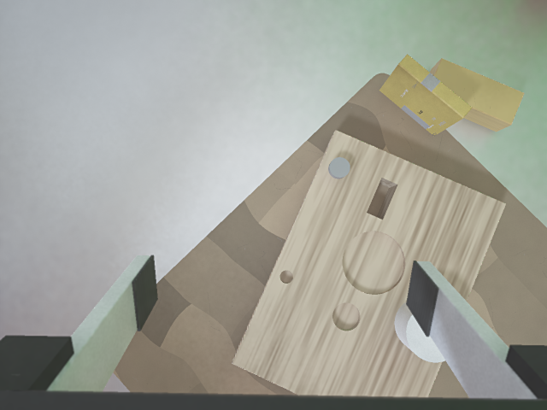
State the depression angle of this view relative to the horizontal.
Approximately 86°.
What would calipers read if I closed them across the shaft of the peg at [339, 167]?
Approximately 1.6cm.
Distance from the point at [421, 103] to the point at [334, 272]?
Approximately 15.5cm.
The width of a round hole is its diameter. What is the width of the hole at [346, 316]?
Approximately 2.2cm.
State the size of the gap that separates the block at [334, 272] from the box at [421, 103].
Approximately 3.7cm.
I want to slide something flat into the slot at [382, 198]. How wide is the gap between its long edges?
Approximately 1.4cm.
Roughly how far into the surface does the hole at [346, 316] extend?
Approximately 0.5cm.
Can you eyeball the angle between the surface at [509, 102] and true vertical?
Approximately 90°.
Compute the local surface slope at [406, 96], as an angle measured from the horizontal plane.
Approximately 90°.
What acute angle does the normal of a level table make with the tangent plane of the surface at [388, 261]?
Approximately 90°.
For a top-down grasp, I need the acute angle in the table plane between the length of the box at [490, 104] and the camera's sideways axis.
Approximately 24°.
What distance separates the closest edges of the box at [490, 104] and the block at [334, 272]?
Approximately 6.3cm.
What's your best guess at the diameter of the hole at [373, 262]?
Approximately 5.1cm.
